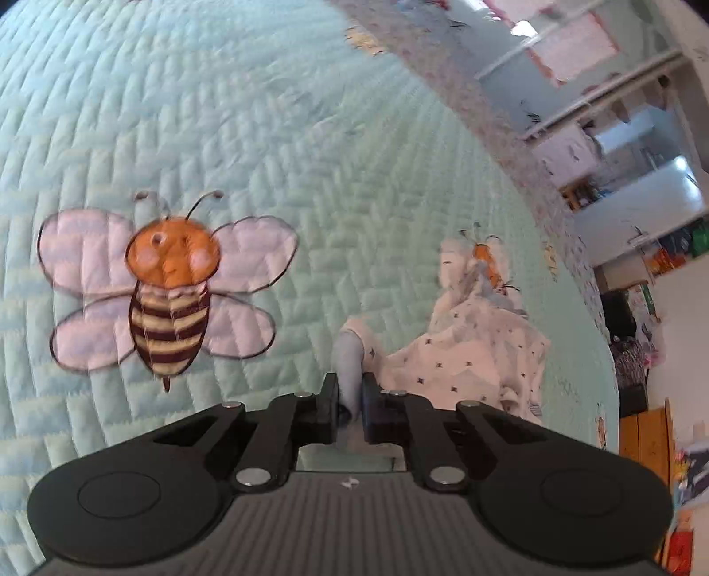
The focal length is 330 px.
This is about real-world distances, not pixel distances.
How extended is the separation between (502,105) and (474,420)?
2361 millimetres

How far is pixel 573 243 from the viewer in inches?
40.49

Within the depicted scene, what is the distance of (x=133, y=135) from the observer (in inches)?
6.31

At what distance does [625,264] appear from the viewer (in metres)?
2.003

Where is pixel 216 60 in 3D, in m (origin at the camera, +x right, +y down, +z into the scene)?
(-0.121, -0.220, 0.226)

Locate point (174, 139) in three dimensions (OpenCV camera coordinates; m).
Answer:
(-0.116, -0.108, 0.180)

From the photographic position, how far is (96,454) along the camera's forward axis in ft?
0.185

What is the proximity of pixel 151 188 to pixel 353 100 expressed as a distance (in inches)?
10.71

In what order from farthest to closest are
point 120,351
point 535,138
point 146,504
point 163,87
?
1. point 535,138
2. point 163,87
3. point 120,351
4. point 146,504

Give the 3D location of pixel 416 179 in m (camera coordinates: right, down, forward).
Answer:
(0.076, -0.136, 0.350)

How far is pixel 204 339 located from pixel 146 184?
9.9 cm

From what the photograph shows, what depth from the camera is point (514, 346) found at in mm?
336

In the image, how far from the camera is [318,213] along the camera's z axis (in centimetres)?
23.6

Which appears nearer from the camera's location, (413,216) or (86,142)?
(86,142)

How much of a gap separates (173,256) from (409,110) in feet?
1.381

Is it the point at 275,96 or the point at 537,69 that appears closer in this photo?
the point at 275,96

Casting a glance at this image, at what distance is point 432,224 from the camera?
334 mm

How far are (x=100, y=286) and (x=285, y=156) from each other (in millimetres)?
167

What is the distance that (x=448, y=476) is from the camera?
6.1cm

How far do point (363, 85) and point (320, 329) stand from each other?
0.350 meters

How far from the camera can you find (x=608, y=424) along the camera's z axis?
2.105 ft

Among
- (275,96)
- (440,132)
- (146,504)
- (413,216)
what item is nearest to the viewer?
(146,504)
